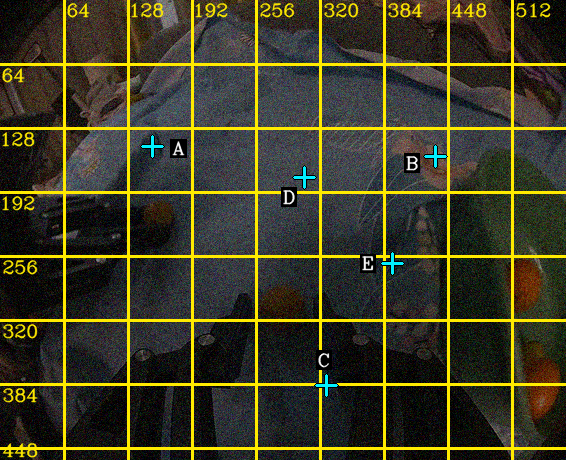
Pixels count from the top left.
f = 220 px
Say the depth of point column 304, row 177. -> From the lens, point column 304, row 177 is about 18.1 centimetres away.
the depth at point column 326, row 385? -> Relative to the camera, point column 326, row 385 sits at a depth of 9.8 centimetres.
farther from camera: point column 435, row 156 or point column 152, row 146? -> Of the two, point column 435, row 156 and point column 152, row 146, the farther is point column 152, row 146.
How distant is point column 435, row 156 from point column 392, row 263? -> The segment joining point column 392, row 263 and point column 435, row 156 has a length of 14.4 centimetres.
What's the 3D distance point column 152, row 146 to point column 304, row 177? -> The real-world distance between point column 152, row 146 and point column 304, row 177 is approximately 18.7 centimetres.
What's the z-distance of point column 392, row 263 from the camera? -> The distance between the lens and point column 392, row 263 is 12.1 centimetres.
